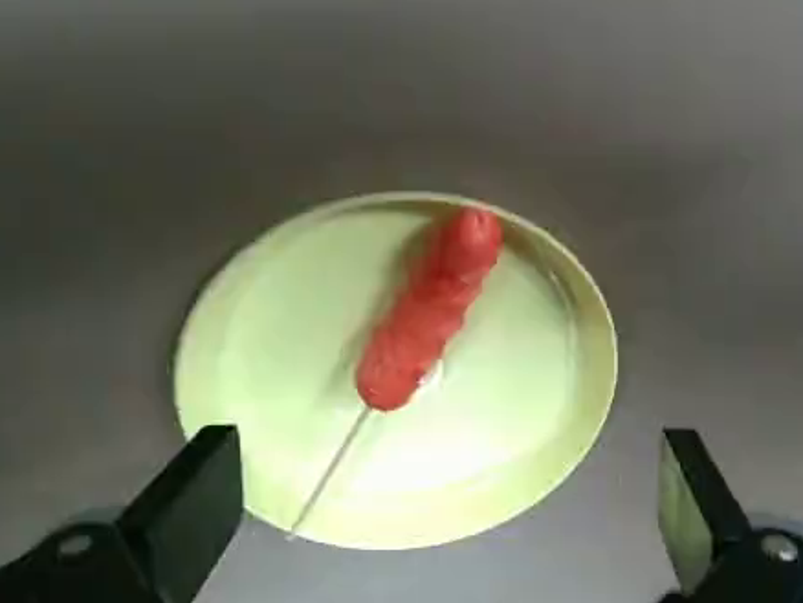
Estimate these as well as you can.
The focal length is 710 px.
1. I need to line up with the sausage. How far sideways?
left 0.019 meters
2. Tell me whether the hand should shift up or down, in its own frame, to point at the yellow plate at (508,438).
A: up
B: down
B
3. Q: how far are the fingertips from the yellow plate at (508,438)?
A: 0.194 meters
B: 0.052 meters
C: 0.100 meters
A
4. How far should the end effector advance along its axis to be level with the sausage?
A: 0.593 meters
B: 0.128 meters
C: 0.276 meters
B
